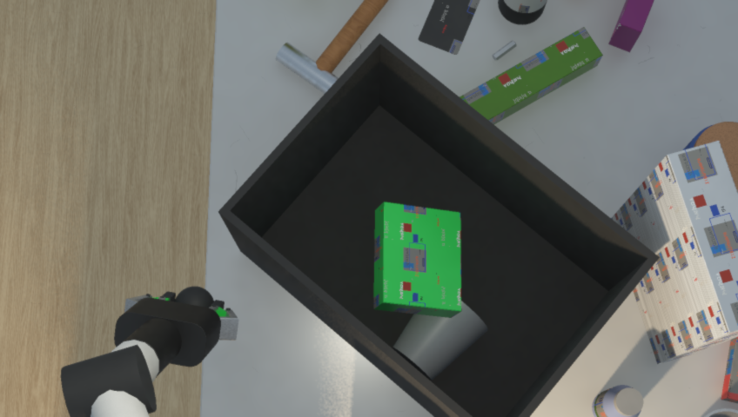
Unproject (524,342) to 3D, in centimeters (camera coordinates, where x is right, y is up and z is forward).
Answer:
(18.6, -16.1, 146.0)

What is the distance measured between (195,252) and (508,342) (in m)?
0.801

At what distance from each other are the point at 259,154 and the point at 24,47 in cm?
85.8

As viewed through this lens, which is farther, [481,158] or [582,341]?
[481,158]

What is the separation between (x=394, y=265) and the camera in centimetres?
134.9

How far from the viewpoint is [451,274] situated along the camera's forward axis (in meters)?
1.369

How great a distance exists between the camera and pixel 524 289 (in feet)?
4.837

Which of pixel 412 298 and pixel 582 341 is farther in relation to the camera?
pixel 412 298

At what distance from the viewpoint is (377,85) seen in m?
1.441

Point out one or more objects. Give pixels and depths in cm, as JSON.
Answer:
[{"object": "box", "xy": [687, 250], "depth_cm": 121.9}]

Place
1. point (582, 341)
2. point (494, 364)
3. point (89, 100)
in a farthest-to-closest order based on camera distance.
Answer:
1. point (89, 100)
2. point (494, 364)
3. point (582, 341)

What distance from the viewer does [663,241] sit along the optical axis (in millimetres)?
1293

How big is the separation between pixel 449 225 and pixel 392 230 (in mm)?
70

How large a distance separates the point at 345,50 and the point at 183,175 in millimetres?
693

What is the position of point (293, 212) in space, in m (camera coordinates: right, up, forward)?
(-0.092, -0.005, 1.497)

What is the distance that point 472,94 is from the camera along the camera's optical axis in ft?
4.889

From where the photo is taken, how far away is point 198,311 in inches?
47.36

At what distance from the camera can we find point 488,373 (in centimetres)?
145.2
